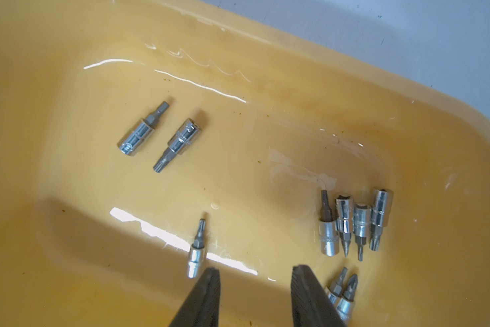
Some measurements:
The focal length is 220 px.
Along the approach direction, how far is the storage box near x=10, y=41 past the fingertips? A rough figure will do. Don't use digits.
Five centimetres

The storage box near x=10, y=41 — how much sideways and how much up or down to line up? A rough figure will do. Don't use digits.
Eleven centimetres left / eight centimetres up

